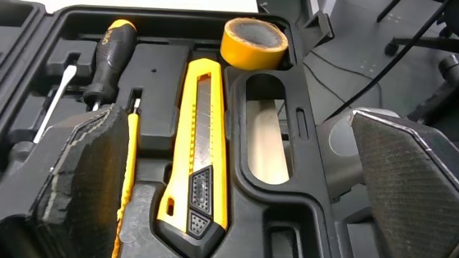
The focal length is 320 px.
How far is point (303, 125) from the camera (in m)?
0.20
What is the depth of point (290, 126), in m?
0.20
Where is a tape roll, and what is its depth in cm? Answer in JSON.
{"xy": [255, 44], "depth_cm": 21.6}
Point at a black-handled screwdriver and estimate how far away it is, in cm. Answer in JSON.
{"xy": [116, 47], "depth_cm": 21.6}
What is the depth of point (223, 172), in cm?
17.1
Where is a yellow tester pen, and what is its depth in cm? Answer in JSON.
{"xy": [192, 213], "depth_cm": 15.5}
